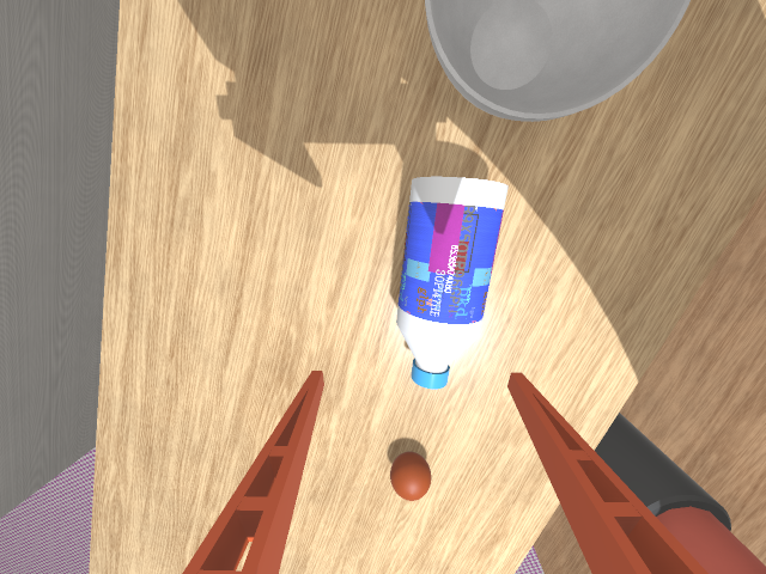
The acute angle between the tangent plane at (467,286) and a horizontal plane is 19°.
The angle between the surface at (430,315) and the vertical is 70°.
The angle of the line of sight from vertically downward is 15°.
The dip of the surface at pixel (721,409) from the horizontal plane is 90°.
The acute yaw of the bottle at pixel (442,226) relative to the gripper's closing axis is 85°.
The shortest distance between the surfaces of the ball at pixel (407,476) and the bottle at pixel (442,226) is 10 centimetres.
